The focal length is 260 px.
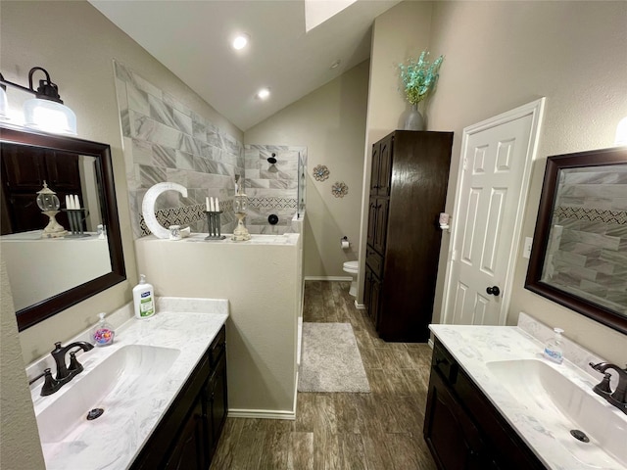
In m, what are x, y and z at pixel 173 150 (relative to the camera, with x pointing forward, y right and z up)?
(2.13, -1.13, 0.69)

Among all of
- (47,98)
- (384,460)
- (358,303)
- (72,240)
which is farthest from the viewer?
(358,303)

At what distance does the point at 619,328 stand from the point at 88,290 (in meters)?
2.36

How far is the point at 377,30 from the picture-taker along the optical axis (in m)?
2.87

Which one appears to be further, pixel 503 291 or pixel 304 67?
pixel 304 67

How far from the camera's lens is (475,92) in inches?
84.0

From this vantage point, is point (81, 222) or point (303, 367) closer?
point (81, 222)

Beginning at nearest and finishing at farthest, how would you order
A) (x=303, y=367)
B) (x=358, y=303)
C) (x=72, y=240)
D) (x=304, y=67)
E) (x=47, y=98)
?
(x=47, y=98)
(x=72, y=240)
(x=303, y=367)
(x=304, y=67)
(x=358, y=303)

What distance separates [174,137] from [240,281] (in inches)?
52.8

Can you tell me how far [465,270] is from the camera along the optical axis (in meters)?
2.26

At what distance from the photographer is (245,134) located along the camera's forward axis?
171 inches

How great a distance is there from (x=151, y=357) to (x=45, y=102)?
1.20m

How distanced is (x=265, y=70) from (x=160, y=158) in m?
1.48

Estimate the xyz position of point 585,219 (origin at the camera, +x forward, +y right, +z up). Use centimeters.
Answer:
(124, 128, 7)

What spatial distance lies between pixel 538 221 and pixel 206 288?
203 cm

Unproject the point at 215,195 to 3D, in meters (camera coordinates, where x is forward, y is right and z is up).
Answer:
(3.06, -1.14, 0.46)

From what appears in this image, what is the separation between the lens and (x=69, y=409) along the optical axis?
3.25 feet

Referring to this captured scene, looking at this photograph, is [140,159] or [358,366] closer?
[140,159]

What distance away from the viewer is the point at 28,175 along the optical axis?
103 cm

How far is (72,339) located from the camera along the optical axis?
1213 millimetres

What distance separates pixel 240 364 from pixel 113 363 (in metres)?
0.80

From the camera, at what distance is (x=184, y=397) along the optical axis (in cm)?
114

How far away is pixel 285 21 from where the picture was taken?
2.05 m
